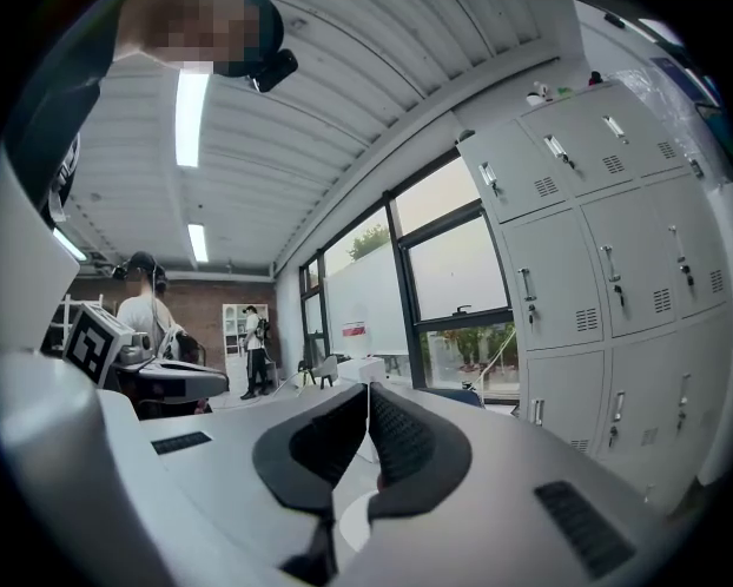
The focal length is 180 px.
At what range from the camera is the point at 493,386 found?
125.3 centimetres

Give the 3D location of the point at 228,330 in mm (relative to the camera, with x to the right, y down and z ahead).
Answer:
(-3037, 807, 3300)

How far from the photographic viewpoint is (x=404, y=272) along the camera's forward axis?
1752 mm

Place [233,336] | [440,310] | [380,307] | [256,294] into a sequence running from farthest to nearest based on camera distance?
1. [256,294]
2. [233,336]
3. [380,307]
4. [440,310]

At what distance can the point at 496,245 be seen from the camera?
114.4cm

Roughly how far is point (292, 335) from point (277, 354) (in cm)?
88.6

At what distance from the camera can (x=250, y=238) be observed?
291.2 centimetres

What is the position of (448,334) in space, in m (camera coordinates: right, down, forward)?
(0.734, 0.364, 1.489)

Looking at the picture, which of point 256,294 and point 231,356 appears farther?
point 256,294

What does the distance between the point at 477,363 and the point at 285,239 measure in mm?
3560

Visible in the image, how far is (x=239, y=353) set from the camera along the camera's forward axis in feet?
10.847

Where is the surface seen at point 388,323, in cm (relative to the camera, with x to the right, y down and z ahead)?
(24.8, 34.3, 199.5)

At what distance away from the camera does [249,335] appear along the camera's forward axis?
3.052 meters

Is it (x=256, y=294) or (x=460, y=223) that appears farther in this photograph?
(x=256, y=294)

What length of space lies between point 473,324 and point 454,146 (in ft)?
5.529

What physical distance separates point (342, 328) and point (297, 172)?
188.9 centimetres

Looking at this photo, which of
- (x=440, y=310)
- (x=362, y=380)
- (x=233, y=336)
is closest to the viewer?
(x=362, y=380)

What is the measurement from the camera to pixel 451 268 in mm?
1432

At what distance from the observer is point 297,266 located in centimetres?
382.6

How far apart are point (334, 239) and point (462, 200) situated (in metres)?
2.052

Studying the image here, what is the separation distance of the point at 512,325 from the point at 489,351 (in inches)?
11.10

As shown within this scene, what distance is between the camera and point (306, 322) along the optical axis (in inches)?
141.24
